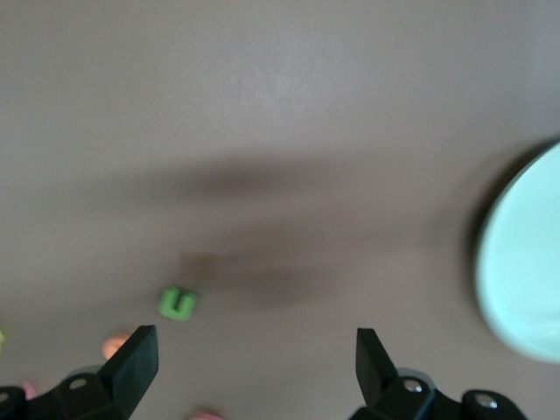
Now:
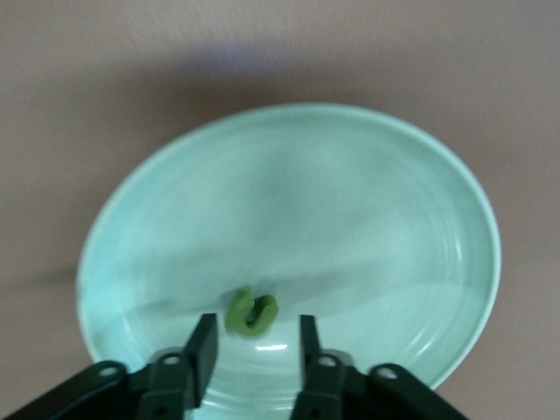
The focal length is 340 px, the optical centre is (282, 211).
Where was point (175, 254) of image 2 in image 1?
[520, 209]
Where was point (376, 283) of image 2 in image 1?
out of view
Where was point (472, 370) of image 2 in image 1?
out of view
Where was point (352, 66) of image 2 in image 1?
out of view
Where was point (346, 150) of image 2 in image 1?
out of view
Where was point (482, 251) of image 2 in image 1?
out of view
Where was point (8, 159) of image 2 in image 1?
[448, 147]
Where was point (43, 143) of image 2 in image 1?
[468, 140]
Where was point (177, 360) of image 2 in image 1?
on the gripper
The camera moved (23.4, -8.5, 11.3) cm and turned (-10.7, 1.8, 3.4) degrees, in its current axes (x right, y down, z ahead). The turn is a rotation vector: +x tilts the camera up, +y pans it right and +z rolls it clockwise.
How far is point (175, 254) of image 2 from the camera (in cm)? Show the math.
Same point in image 1: (520, 209)
Lens distortion: small
Corrected for the turn = (520, 209) rotated by (10.7, -1.8, -3.4) degrees = (507, 131)
Disparity in x = 507 - 175 = 332 px
Pixels from centre = 507 - 282 = 225 px
Depth = (focal length * move right - pixels from centre * move ahead) / disparity = (340 * 23.4 - 225 * 11.3) / 332 = (7956 - 2542.5) / 332 = 5413.5 / 332 = 16.3 cm
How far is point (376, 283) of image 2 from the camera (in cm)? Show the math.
Same point in image 1: out of view, so can't triangulate
Depth ≈ 18.0 cm
